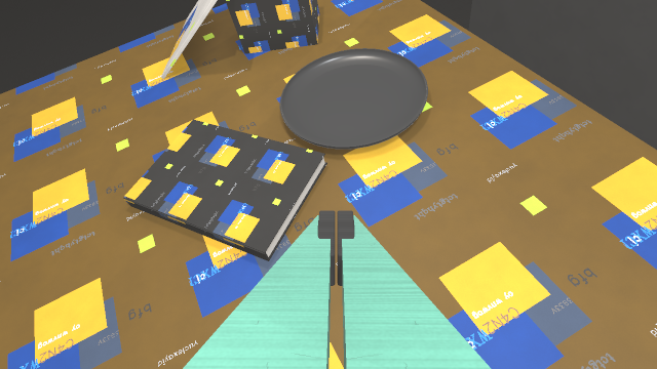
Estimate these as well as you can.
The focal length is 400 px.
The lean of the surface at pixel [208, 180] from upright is 90 degrees.
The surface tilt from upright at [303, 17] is 0 degrees.
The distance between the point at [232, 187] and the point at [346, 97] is 174 mm.
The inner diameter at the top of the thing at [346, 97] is 168 mm.
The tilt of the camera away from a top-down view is 39 degrees.
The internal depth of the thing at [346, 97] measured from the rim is 11 mm.
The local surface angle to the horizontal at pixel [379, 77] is 0 degrees.
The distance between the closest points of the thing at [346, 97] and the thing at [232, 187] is 10 mm.
